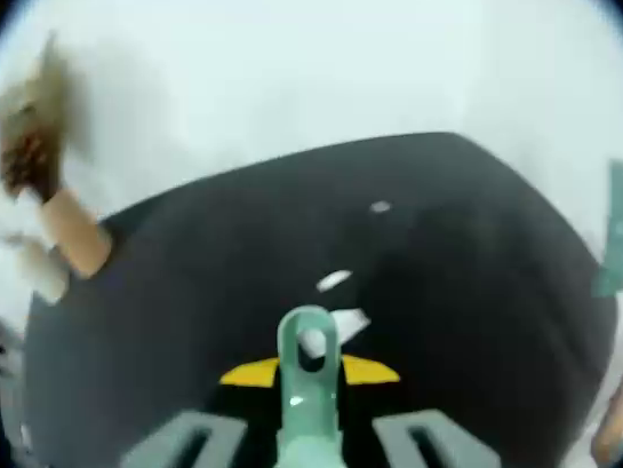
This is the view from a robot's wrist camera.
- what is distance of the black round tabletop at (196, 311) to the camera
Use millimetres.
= 228
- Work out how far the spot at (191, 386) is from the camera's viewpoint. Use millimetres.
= 172
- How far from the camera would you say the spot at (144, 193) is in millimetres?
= 374
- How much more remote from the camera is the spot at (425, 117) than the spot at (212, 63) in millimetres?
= 238
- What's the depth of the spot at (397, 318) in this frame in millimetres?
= 219
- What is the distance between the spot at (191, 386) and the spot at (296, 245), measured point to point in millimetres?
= 198
